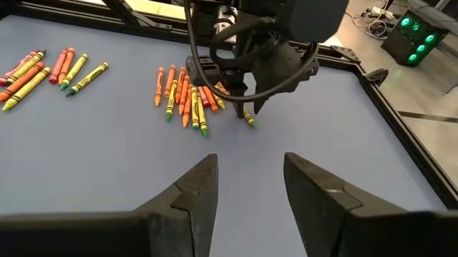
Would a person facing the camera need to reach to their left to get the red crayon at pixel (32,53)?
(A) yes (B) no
(B)
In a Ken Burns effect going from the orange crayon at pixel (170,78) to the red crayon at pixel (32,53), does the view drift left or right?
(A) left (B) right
(A)
